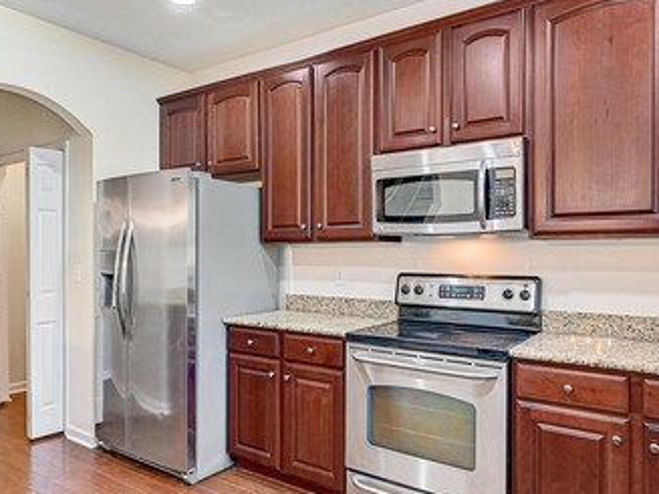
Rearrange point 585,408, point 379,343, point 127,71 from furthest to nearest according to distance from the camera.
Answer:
point 127,71 > point 379,343 > point 585,408

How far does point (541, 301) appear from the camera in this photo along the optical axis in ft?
9.35

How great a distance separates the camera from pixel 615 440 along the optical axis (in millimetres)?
2128

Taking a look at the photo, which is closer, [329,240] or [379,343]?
[379,343]

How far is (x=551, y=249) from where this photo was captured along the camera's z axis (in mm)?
2863

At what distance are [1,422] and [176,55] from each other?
120 inches

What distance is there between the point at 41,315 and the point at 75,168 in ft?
3.53

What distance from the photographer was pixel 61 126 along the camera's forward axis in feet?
13.0

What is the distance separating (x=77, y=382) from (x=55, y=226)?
3.69ft

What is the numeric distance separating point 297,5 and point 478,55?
3.66 feet

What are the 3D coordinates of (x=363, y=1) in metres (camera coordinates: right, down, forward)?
(0.18, -1.38, 3.23)

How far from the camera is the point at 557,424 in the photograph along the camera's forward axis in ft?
7.37

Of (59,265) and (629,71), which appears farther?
(59,265)

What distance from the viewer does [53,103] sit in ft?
11.2

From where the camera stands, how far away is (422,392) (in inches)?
101

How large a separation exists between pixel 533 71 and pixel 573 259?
899 millimetres

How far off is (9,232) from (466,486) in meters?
4.15

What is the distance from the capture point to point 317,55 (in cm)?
340

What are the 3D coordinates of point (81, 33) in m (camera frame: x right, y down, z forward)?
(-1.60, -1.37, 3.52)

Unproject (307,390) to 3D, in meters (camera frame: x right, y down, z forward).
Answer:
(-0.13, 0.77, 2.98)

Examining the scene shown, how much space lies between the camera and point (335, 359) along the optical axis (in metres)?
2.89

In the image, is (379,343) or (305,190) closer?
(379,343)

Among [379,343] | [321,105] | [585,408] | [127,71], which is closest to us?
[585,408]
